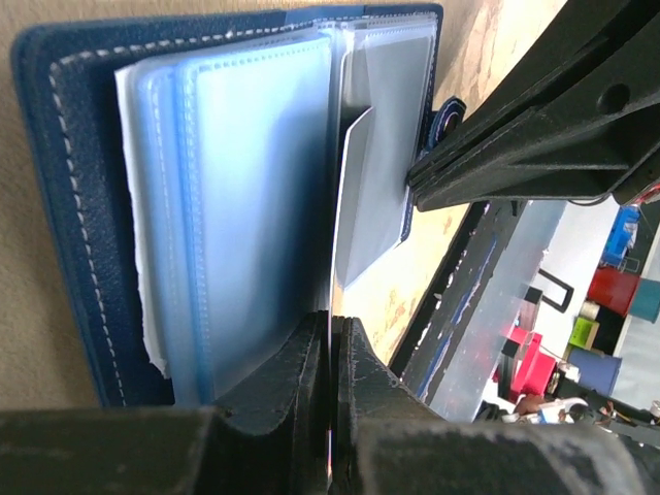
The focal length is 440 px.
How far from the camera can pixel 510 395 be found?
1006 mm

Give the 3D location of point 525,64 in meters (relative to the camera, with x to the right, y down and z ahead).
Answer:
(0.066, -0.062, 0.146)

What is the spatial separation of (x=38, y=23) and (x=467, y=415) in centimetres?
72.5

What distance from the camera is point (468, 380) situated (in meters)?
0.551

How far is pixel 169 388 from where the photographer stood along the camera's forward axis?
4.02 inches

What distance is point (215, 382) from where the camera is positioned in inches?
4.22

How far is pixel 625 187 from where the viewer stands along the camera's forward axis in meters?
0.168

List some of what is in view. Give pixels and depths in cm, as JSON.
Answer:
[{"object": "thin grey credit card", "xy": [356, 191], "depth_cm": 14.5}]

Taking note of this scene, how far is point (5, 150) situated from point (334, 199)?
0.268 ft

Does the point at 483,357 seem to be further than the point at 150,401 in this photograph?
Yes

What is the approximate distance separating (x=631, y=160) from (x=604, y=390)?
282.8cm

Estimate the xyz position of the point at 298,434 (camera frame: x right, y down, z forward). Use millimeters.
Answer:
(-5, 28, 67)

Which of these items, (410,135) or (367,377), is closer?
(367,377)

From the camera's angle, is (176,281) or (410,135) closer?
(176,281)

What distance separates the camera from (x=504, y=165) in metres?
0.161

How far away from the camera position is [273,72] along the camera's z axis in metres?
0.092

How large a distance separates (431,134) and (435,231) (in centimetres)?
9.7

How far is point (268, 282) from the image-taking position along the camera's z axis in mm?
115
